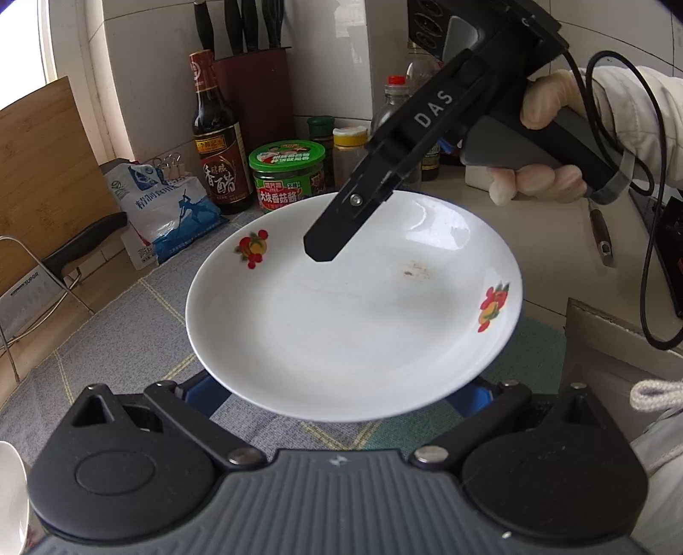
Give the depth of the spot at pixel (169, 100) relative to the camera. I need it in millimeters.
Approx. 378 millimeters
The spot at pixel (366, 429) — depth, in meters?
Approx. 0.197 meters
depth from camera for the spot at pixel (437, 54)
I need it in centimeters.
Approx. 17.5 centimeters
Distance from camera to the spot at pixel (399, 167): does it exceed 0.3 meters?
No
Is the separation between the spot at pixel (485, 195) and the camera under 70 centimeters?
Yes
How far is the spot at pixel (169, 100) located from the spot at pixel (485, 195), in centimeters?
Approx. 50.8 centimeters
